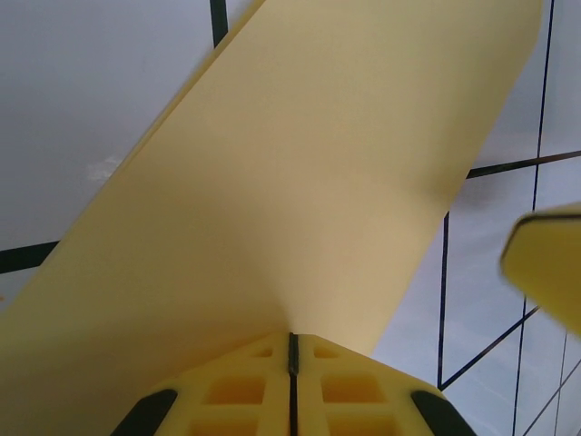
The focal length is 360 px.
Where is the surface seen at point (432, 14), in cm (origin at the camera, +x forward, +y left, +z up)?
(12.6, -5.1, 7.3)

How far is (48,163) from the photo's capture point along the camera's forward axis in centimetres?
6.4

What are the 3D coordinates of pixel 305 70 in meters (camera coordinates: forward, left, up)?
(0.094, -0.004, 0.039)

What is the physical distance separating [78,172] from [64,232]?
0.012 meters

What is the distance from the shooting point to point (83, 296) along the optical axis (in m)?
0.070

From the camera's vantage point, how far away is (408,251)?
13.7cm

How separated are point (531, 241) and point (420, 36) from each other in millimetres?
80

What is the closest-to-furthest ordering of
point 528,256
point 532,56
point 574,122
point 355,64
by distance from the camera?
point 528,256
point 355,64
point 532,56
point 574,122

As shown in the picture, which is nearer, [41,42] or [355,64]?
[41,42]

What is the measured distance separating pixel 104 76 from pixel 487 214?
17.2cm

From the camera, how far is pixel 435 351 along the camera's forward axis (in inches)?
6.35

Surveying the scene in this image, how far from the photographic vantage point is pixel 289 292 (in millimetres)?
103

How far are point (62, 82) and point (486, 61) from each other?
16.2cm

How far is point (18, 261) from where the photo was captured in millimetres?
63

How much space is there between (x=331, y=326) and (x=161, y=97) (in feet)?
0.273

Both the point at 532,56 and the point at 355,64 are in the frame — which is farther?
the point at 532,56

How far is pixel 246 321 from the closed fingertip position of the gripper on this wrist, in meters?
0.015

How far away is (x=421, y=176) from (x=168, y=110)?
9.7 cm

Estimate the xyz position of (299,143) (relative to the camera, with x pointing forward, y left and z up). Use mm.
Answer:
(97, -3, 21)

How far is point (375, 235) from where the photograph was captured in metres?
0.123

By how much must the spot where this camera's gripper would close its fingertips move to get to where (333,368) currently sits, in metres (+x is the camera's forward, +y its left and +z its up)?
(-0.022, -0.008, 0.005)

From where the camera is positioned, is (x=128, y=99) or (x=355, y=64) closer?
(x=128, y=99)

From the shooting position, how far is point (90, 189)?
6.8 cm

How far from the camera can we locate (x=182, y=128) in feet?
0.254

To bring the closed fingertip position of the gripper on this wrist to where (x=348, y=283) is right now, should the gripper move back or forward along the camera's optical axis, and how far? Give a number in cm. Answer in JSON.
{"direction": "forward", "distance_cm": 2.4}

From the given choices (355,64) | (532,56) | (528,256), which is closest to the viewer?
(528,256)

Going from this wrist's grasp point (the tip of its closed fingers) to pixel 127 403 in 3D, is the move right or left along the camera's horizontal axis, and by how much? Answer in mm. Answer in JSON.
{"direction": "left", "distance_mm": 37}
